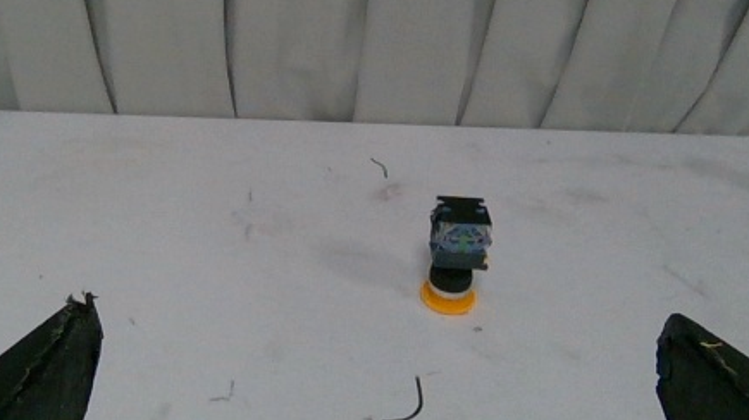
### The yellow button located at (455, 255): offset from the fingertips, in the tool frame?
3.4 in to the right, 8.1 in down, 10.9 in forward

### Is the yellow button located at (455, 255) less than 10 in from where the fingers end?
No

